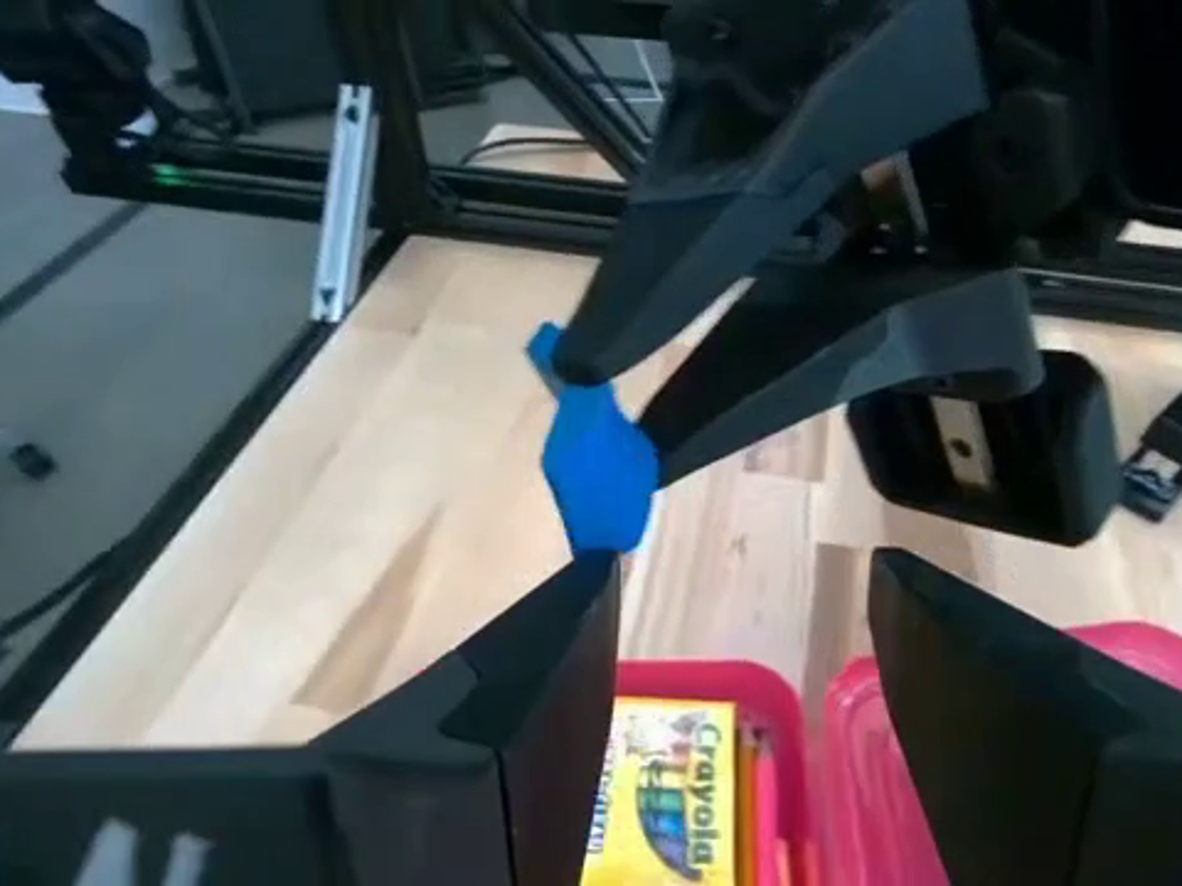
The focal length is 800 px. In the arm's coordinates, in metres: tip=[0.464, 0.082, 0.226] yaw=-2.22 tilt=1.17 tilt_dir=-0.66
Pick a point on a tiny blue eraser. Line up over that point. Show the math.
Tiny blue eraser: pixel (602, 468)
Spot straight below the gripper: below the image
Offset right in the image ≈ -0.022 m
Offset up in the image ≈ 0.014 m
Image right, in the arm's axes = (cos(yaw), sin(yaw)) = (cos(-2.22), sin(-2.22)) = (-0.605, -0.797)
Image up, in the arm's axes = (-sin(yaw), cos(yaw)) = (0.797, -0.605)
Move = offset right · image right + offset up · image up = -0.022 · (-0.605, -0.797) + 0.014 · (0.797, -0.605) = (0.024, 0.009) m
Goal = tip + move = (0.464, 0.082) + (0.024, 0.009) = (0.488, 0.091) m
Distance to move = √(0.024² + 0.009²) = 0.026 m
Lined up to begin with (within 0.02 m)? 0.026 ≥ 0.02, so no
